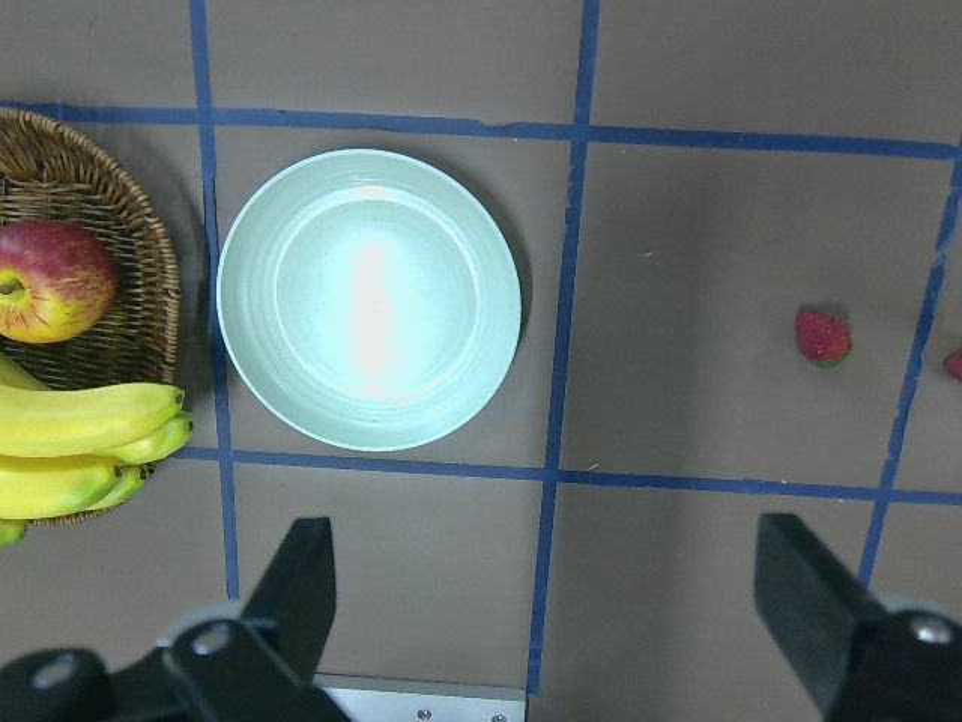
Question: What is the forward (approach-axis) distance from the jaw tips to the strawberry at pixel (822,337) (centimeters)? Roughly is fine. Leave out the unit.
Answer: 30

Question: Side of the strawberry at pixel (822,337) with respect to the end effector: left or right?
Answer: right

